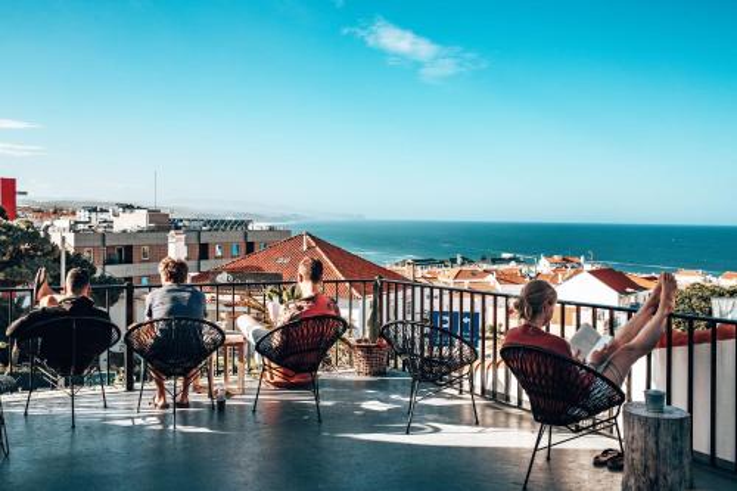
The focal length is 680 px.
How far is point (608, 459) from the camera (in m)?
4.04
